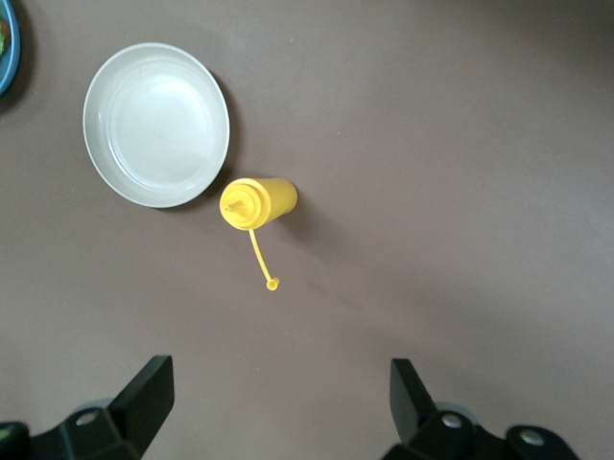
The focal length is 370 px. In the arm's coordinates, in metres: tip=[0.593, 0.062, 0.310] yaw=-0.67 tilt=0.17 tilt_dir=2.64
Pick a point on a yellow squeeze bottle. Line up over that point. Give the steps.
Yellow squeeze bottle: pixel (250, 201)
Going straight down, the gripper lands at: (340, 243)
Error right in the picture ~ -0.067 m
Error up in the picture ~ 0.063 m
Picture right, in the arm's axes = (cos(yaw), sin(yaw)) = (cos(-0.67), sin(-0.67)) = (0.784, -0.621)
Picture up, in the arm's axes = (-sin(yaw), cos(yaw)) = (0.621, 0.784)
Move = error right * picture right + error up * picture up = -0.067 * (0.784, -0.621) + 0.063 * (0.621, 0.784) = (-0.013, 0.091) m
New position = tip + move = (0.593, 0.062) + (-0.013, 0.091) = (0.580, 0.153) m
Distance to move = sqrt((-0.013)**2 + 0.091**2) = 0.092 m
Lined up before moving (within 0.02 m)? 0.092 >= 0.02, so no
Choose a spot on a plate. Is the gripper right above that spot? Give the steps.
Plate: pixel (156, 125)
Going straight down, the gripper lands at: (340, 243)
Error right in the picture ~ -0.239 m
Error up in the picture ~ 0.153 m
Picture right, in the arm's axes = (cos(yaw), sin(yaw)) = (cos(-0.67), sin(-0.67)) = (0.784, -0.621)
Picture up, in the arm's axes = (-sin(yaw), cos(yaw)) = (0.621, 0.784)
Move = error right * picture right + error up * picture up = -0.239 * (0.784, -0.621) + 0.153 * (0.621, 0.784) = (-0.092, 0.268) m
New position = tip + move = (0.593, 0.062) + (-0.092, 0.268) = (0.501, 0.330) m
Distance to move = sqrt((-0.092)**2 + 0.268**2) = 0.283 m
Lined up (within 0.02 m)? 0.283 >= 0.02, so no
